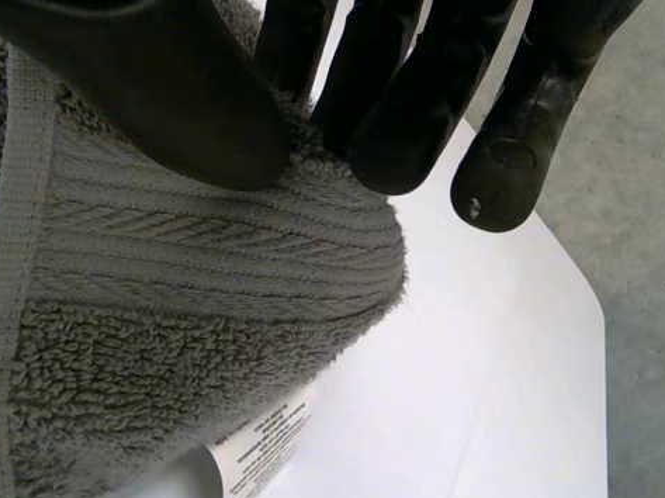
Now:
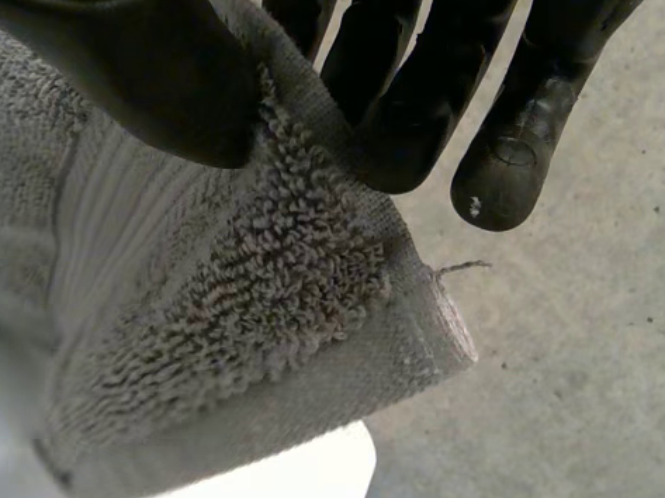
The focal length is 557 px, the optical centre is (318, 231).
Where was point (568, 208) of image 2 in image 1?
out of view
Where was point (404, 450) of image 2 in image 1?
[635, 308]
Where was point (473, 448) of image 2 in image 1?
out of view
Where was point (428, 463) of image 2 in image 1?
out of view
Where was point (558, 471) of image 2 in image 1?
out of view
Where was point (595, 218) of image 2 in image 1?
out of view
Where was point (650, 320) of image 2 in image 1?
out of view
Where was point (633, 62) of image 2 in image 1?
out of view
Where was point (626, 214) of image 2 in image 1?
out of view
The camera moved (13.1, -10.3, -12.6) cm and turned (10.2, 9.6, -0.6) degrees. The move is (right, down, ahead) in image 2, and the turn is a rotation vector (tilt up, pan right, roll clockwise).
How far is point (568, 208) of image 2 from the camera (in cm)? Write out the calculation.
Same point in image 1: out of view, so can't triangulate
Estimated depth: about 66.4 cm
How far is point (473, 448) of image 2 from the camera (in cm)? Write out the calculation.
Same point in image 1: out of view, so can't triangulate
Estimated depth: about 74.4 cm
